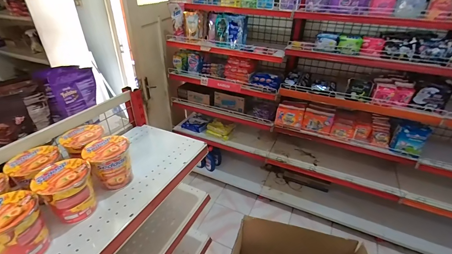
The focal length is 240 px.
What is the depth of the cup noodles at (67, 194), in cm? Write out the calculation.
Edge pixels: (30, 189), (94, 189)
True size ≈ 14.5 cm
Size in pixels = 94 - 30 = 64 px
Depth = focal length * true size / size in pixels = 240 * 14.5 / 64 = 54.4 cm
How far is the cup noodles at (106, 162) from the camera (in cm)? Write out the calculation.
Edge pixels: (110, 135), (109, 189)
True size ≈ 14.4 cm
Size in pixels = sqrt((110 - 109)^2 + (189 - 135)^2) = 54 px
Depth = focal length * true size / size in pixels = 240 * 14.4 / 54 = 64.0 cm
